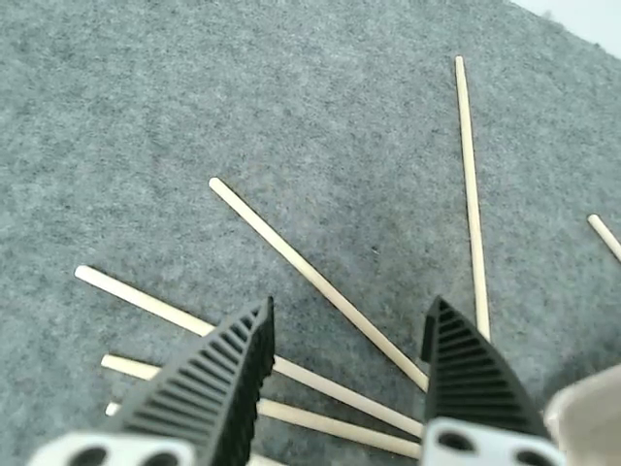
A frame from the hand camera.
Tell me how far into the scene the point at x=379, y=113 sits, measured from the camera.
around 10.6 inches
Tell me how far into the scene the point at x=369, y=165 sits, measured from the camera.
around 9.9 inches
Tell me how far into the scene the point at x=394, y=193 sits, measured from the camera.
around 9.8 inches
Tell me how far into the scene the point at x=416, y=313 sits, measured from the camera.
around 8.9 inches
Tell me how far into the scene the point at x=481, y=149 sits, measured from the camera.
around 10.8 inches
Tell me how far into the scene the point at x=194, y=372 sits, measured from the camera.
around 3.8 inches
